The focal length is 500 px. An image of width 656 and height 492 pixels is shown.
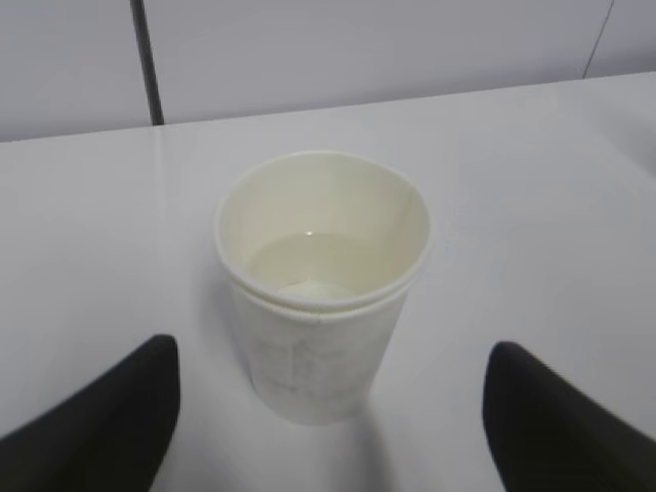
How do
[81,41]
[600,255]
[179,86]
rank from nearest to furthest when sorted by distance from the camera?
[600,255], [81,41], [179,86]

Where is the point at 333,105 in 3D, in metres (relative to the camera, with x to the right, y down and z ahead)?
(0.004, -0.101, 0.411)

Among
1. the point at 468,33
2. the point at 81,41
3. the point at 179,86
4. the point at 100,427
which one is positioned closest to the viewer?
the point at 100,427

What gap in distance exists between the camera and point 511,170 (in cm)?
34.5

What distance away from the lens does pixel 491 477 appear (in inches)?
7.25

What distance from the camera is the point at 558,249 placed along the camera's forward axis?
28.5 centimetres

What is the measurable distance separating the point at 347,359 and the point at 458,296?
11.2 cm

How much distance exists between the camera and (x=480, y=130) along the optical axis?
0.385 m

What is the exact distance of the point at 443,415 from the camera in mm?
201

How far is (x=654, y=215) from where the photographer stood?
0.316 metres

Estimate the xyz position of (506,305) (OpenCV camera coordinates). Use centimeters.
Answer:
(8.8, 3.8, 24.9)

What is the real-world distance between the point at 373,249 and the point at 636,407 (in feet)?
0.424

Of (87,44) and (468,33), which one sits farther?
(468,33)

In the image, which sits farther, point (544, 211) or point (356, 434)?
point (544, 211)

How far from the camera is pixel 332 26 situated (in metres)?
0.366

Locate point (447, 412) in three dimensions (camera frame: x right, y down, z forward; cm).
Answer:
(4.8, 7.3, 20.2)

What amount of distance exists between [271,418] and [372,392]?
4.2 cm

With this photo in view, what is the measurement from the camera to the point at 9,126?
338 millimetres

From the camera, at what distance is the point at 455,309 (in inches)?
9.65

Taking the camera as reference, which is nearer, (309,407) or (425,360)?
(309,407)

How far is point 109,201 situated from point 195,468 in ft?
0.555

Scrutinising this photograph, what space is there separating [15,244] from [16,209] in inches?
1.17

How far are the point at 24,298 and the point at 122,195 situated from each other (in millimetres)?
84
